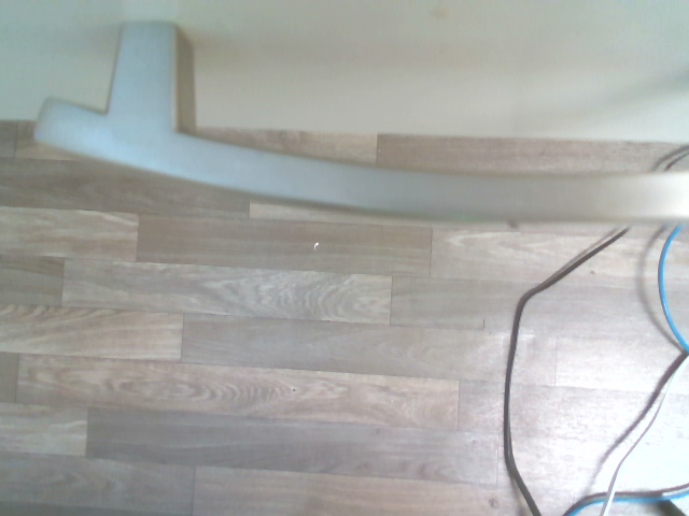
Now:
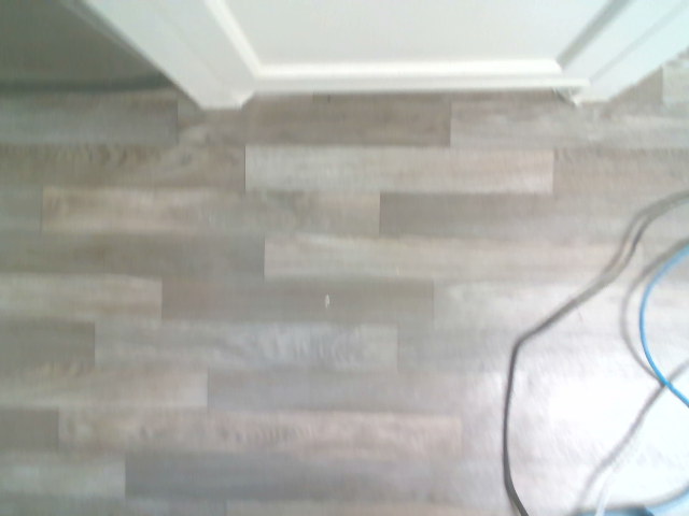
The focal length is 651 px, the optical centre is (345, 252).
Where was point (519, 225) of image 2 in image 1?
[528, 171]
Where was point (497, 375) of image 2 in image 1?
[500, 336]
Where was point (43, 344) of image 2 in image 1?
[8, 283]
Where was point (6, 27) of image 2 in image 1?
out of view
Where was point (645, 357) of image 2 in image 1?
[665, 321]
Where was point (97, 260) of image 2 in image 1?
[71, 194]
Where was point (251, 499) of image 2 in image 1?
[222, 463]
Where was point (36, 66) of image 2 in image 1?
out of view
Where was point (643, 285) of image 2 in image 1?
[661, 240]
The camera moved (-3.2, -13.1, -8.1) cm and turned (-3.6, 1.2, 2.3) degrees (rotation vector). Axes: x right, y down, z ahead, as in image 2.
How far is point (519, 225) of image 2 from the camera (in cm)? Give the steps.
In image 1: (528, 171)
Lens distortion: small
With the camera's turn undone = (528, 171) rotated by (3.6, -1.2, -2.3) degrees = (511, 123)
Shift in y = 123 − 225 = -102 px
Pixels from centre = 123 − 252 = -129 px
Depth = (focal length × move down − pixels from centre × move ahead) ÷ shift = (651 × (-13.1) − (-129) × (-8.1)) ÷ (-102) = (-8528.1 − 1044.9) ÷ (-102) = -9573 ÷ (-102) = 93.9 cm
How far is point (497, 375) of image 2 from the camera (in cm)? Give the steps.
In image 1: (500, 336)
Lens distortion: small
With the camera's turn undone = (500, 336) rotated by (3.6, -1.2, -2.3) degrees = (487, 288)
Shift in y = 288 − 375 = -87 px
Pixels from centre = 288 − 252 = 36 px
Depth = (focal length × move down − pixels from centre × move ahead) ÷ shift = (651 × (-13.1) − 36 × (-8.1)) ÷ (-87) = (-8528.1 − (-291.6)) ÷ (-87) = -8236.5 ÷ (-87) = 94.7 cm
